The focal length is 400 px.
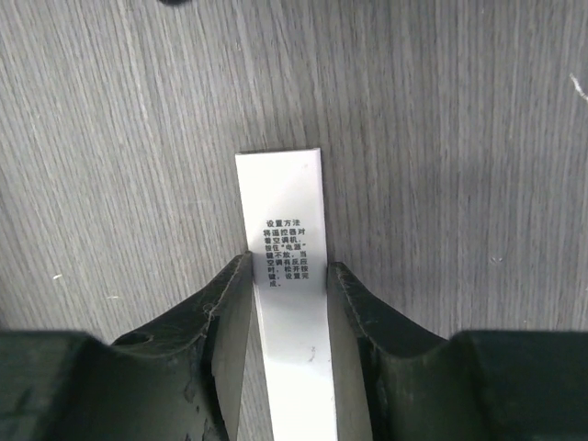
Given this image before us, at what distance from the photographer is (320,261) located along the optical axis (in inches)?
5.88

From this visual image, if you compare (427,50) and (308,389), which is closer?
(427,50)

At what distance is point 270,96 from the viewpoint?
0.432ft

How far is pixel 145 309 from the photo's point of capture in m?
0.16

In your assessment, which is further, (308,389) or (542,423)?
(308,389)

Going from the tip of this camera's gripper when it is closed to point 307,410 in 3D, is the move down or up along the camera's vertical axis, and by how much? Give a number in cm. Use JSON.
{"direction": "down", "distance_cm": 6.6}

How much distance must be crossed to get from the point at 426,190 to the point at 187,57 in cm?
9.3

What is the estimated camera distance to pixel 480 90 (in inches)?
5.11

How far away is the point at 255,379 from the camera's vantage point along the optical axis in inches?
6.73

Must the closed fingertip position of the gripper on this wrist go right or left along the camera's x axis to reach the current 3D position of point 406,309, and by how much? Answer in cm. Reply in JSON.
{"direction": "right", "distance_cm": 4.7}

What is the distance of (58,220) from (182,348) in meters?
0.11

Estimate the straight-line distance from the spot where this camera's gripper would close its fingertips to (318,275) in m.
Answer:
0.01

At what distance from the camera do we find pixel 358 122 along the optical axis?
13.4cm

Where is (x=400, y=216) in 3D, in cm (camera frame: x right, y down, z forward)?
(3.9, -0.2, 14.5)

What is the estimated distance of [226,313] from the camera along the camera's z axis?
0.09m

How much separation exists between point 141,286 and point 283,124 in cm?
8.4

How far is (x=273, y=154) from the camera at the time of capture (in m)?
0.14

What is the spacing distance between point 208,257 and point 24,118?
0.08m

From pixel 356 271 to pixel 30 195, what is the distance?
0.12m

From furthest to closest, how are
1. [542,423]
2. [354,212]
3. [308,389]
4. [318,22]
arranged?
[308,389]
[354,212]
[318,22]
[542,423]

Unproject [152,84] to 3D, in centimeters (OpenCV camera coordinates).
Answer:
(-4.7, -4.5, 13.1)

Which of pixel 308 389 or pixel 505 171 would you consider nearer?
pixel 505 171

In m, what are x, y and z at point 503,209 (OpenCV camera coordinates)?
(0.076, -0.004, 0.143)

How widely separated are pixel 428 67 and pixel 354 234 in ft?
0.20

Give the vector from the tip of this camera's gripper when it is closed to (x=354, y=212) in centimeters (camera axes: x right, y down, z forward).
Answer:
(2.4, -2.0, -0.5)

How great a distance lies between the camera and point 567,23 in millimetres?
123

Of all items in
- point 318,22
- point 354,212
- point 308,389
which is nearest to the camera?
point 318,22
